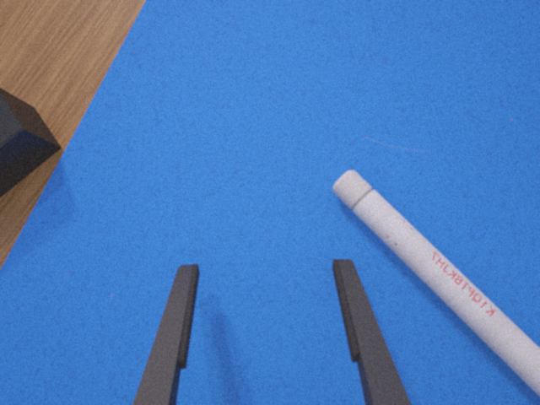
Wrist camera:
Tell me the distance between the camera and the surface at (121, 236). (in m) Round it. approximately 0.14 m
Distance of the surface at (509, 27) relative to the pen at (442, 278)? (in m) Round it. approximately 0.09 m
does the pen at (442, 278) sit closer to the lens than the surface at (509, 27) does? yes
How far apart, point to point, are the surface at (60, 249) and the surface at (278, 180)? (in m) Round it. approximately 0.08 m
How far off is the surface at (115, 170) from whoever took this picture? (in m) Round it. approximately 0.15 m
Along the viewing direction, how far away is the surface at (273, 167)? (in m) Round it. approximately 0.14 m
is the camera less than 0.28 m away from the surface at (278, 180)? yes
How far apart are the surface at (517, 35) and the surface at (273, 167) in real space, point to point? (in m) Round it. approximately 0.09 m
